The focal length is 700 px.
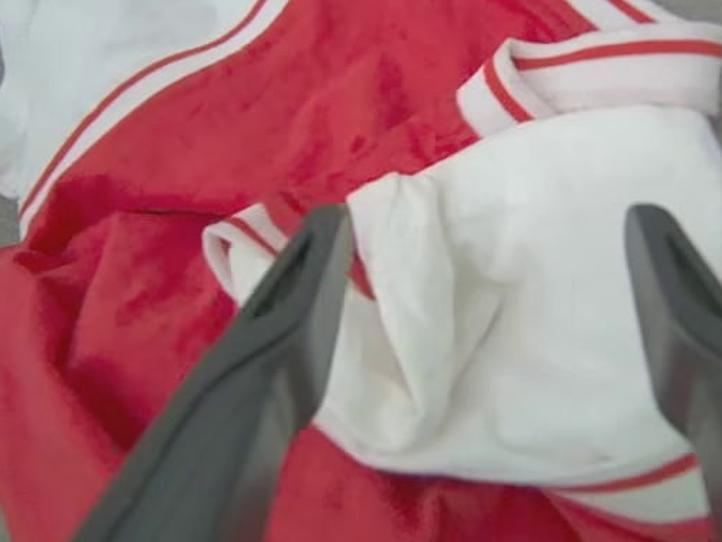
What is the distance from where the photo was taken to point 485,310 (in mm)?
141

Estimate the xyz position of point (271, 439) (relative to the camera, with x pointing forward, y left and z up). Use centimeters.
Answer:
(8.2, 1.0, -1.8)

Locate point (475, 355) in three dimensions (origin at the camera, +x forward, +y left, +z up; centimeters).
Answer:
(14.0, -2.3, -1.7)

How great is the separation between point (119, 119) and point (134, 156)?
0.049 feet

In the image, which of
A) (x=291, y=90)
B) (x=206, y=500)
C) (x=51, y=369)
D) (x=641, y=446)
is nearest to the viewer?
(x=206, y=500)

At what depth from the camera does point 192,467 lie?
74mm

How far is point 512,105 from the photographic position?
161 millimetres

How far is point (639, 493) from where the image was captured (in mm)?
130

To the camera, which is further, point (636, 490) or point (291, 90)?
point (291, 90)

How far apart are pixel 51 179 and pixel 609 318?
0.175 metres

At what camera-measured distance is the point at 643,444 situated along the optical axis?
4.99 inches

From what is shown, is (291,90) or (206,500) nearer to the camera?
(206,500)

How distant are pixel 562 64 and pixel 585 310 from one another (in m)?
0.066

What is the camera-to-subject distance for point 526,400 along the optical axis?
0.134 meters

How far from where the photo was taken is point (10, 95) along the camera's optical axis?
0.269m

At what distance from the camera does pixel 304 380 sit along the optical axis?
0.090m

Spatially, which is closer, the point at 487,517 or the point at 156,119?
the point at 487,517

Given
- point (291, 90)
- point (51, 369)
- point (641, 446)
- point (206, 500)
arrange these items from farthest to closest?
point (291, 90), point (51, 369), point (641, 446), point (206, 500)

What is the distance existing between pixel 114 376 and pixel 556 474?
110 mm

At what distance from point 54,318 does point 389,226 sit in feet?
0.319

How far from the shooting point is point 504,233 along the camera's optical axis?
0.473 feet

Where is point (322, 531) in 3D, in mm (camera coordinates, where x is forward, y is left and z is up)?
(141, 7, -49)
